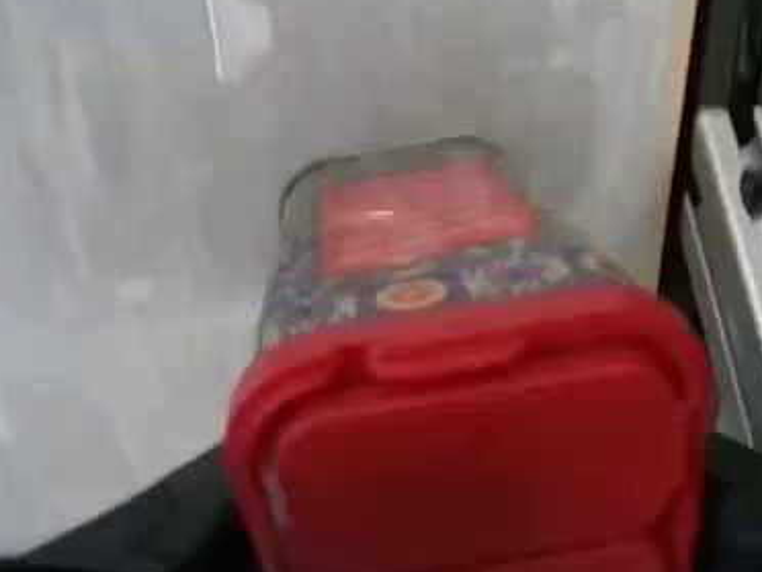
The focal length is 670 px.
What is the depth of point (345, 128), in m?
0.136
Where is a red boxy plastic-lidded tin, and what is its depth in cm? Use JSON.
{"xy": [472, 400], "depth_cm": 6.3}
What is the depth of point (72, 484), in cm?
16.5
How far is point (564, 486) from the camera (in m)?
0.068
